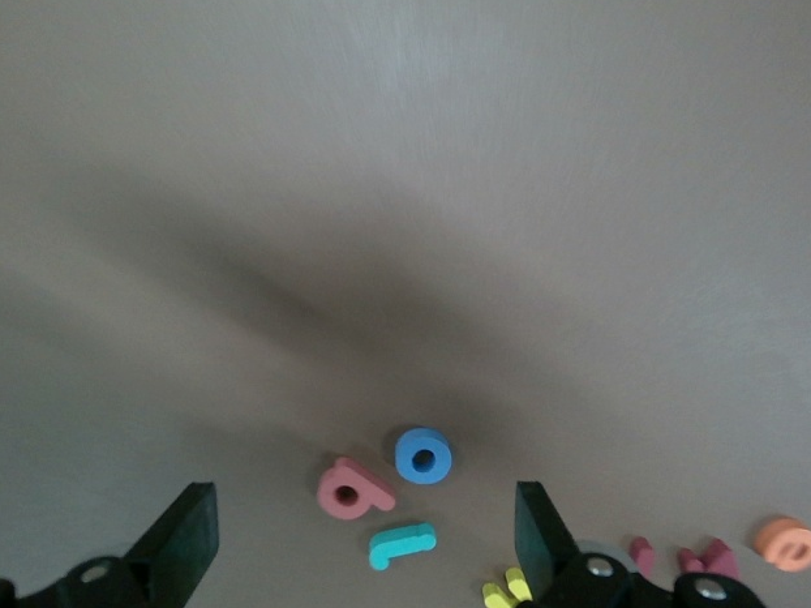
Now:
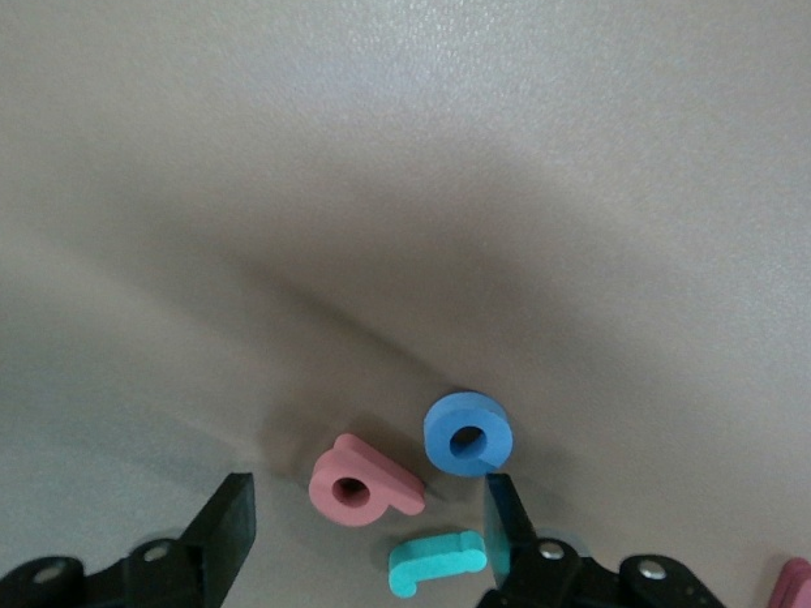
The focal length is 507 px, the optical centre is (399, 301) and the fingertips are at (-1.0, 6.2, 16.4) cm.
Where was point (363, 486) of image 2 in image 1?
[354, 492]
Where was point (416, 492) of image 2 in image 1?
[390, 495]
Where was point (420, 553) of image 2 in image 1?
[391, 538]
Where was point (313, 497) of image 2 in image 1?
[319, 500]
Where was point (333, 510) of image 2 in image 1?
[332, 509]
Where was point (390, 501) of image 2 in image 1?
[372, 502]
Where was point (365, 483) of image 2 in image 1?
[355, 489]
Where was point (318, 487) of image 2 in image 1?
[323, 493]
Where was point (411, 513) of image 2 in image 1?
[386, 510]
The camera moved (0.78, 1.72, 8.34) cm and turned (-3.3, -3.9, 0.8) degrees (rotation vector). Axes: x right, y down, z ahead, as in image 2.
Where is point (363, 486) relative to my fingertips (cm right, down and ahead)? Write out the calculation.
In image 1: (354, 492)
Lens distortion: small
Corrected for the turn = (354, 492) rotated by (3.3, 3.9, -0.8) degrees = (392, 459)
Disparity in x = 392 - 363 = 29 px
Pixels from centre = 392 - 399 = -7 px
Depth = (focal length * move right - pixels from centre * move ahead) / disparity = (507 * 0.78 - (-7) * 8.34) / 29 = (395.46 - (-58.38)) / 29 = 453.84 / 29 = 15.6 cm
Right of the camera = (x - centre x) * depth / focal length = (363 - 399) * 15.6 / 507 = -1.1 cm
Down from the camera = (y - centre y) * depth / focal length = (486 - 301) * 15.6 / 507 = 5.7 cm
From the fingertips = (right, down, depth) - fingertips = (-1.1, 5.7, 15.6) - (-1.0, 6.2, 16.4) = (-0.1, -0.5, -0.8) cm
If I closed now, would that point be between the fingertips? yes
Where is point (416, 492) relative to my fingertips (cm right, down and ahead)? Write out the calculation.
In image 1: (390, 495)
Lens distortion: small
Corrected for the turn = (390, 495) rotated by (3.3, 3.9, -0.8) degrees = (427, 462)
Disparity in y = 462 - 492 = -30 px
Pixels from centre = 462 - 301 = 161 px
Depth = (focal length * move down - pixels from centre * move ahead) / disparity = (507 * 1.72 - 161 * 8.34) / (-30) = (872.04 - 1342.74) / (-30) = -470.7 / (-30) = 15.7 cm
Right of the camera = (x - centre x) * depth / focal length = (416 - 399) * 15.7 / 507 = 0.5 cm
Down from the camera = (y - centre y) * depth / focal length = (492 - 301) * 15.7 / 507 = 5.9 cm
From the fingertips = (right, down, depth) - fingertips = (0.5, 5.9, 15.7) - (-1.0, 6.2, 16.4) = (1.5, -0.3, -0.7) cm
If I closed now, would that point be between the fingertips? yes
